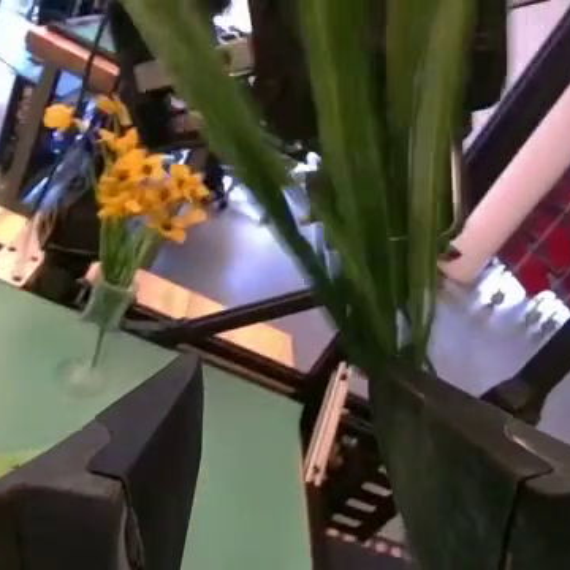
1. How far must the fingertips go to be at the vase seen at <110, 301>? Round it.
16 inches
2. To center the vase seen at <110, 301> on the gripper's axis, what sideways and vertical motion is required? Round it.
left 5 inches, down 5 inches
